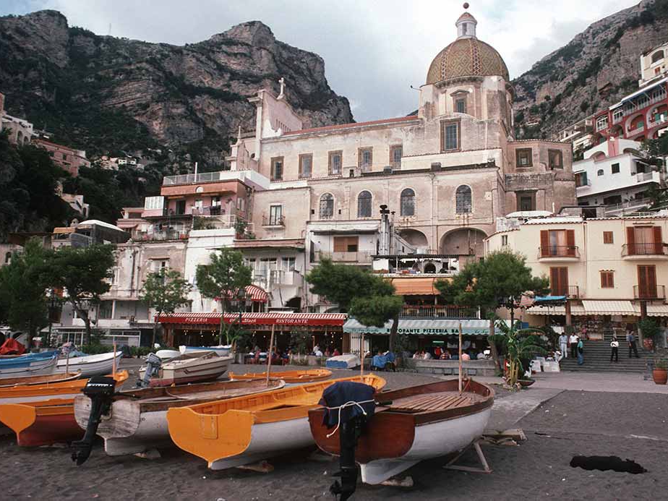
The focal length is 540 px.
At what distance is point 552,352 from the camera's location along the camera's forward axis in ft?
82.9

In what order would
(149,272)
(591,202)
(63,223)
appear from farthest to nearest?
1. (63,223)
2. (591,202)
3. (149,272)

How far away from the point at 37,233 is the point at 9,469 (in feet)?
151

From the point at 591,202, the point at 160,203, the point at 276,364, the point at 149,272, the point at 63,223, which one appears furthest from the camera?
the point at 63,223

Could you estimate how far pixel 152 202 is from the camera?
45.0m

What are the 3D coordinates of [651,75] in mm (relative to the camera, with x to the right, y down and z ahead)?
(46458, -25594, 79329)

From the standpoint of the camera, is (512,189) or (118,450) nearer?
(118,450)

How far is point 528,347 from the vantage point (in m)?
17.9

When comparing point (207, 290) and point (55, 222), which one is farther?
point (55, 222)

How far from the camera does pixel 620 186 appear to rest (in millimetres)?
51948

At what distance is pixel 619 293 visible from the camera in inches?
1212

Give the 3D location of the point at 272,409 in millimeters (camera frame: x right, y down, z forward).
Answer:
(-863, 2242, 7566)

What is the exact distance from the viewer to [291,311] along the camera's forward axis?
34.5 m

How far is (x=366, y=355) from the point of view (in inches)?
1081

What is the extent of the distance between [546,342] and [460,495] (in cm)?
2164

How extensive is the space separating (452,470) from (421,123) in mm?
41362

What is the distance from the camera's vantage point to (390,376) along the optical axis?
20.9 m

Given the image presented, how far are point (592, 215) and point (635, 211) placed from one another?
386 cm

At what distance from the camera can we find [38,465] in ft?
28.1

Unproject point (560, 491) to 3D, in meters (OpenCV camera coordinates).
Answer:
(2.71, 2.89, 6.48)

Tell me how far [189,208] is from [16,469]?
3743cm

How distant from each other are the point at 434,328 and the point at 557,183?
78.3 ft

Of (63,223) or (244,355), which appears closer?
(244,355)
